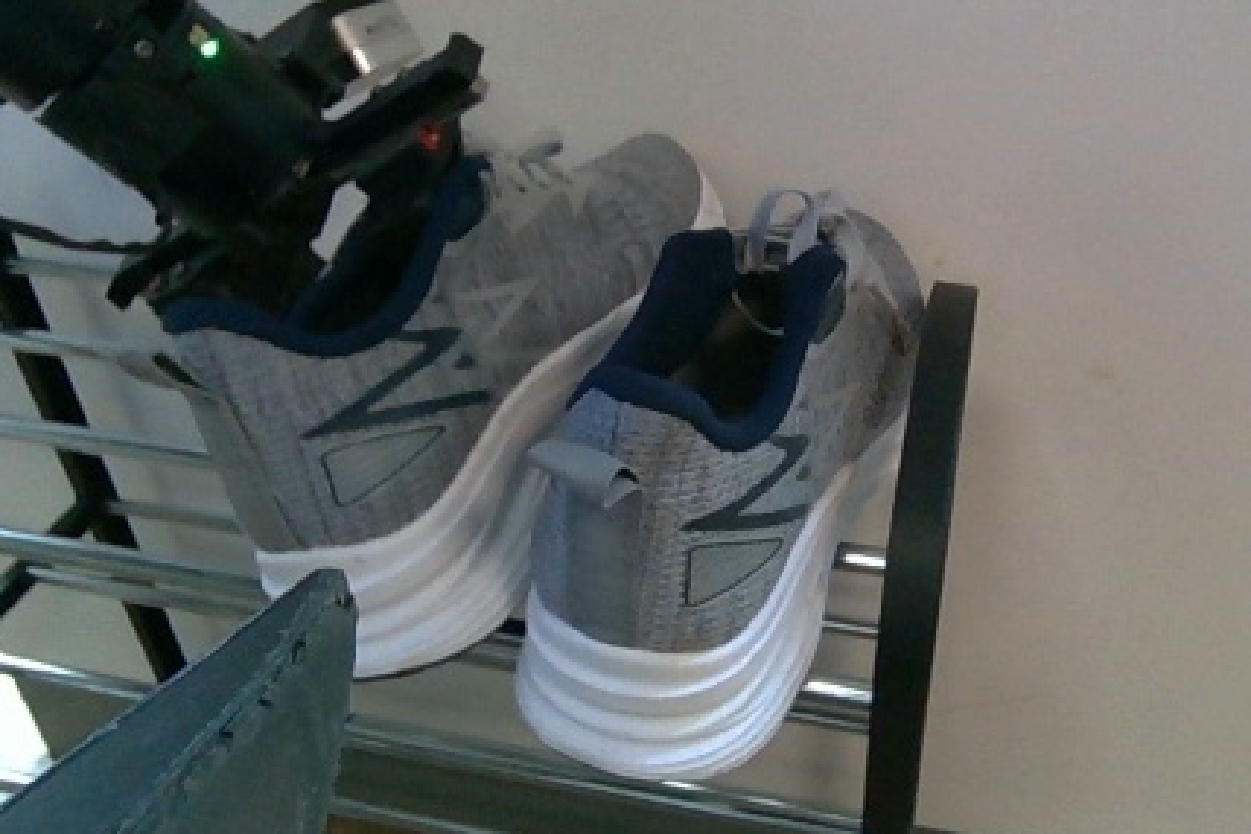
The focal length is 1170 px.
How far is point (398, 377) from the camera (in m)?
0.308
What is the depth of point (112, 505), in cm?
71.7
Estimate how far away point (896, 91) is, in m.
0.493
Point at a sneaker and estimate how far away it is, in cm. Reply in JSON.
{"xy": [718, 438], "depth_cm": 29.5}
